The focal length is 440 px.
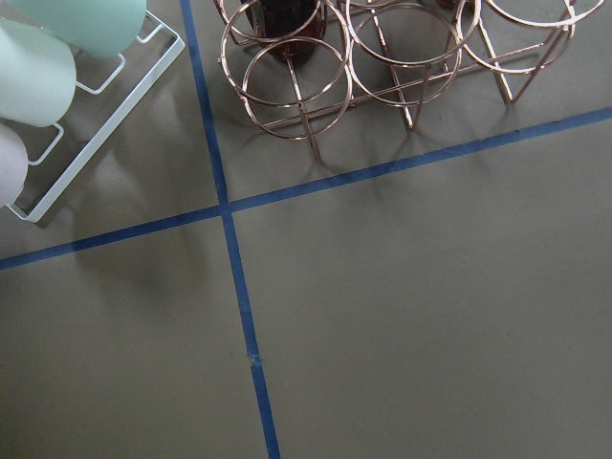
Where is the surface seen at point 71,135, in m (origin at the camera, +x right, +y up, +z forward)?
(-0.229, 0.094, 0.432)

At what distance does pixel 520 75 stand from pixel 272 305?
0.297 meters

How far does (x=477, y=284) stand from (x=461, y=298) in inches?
0.71

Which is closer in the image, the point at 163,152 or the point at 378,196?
the point at 378,196

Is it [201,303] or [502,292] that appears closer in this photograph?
[502,292]

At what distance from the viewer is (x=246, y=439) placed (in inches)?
14.57

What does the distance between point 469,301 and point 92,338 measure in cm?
33.0

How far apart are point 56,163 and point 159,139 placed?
0.340ft

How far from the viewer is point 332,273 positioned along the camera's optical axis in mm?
383

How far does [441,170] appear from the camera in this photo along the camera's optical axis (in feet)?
1.266

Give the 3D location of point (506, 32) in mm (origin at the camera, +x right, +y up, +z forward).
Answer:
(179, 180, 398)

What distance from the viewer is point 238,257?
39.5 cm

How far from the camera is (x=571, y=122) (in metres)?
0.379

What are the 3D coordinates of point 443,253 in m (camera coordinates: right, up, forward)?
(0.115, -0.018, 0.375)

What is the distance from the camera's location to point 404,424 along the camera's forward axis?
0.357 metres

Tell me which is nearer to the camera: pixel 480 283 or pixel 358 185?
pixel 480 283

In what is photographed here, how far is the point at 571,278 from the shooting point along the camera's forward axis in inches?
14.14

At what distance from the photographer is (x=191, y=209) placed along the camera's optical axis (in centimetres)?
40.8

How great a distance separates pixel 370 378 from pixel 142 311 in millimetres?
208

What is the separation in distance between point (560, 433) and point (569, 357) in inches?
2.32

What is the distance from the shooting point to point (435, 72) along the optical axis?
400 millimetres
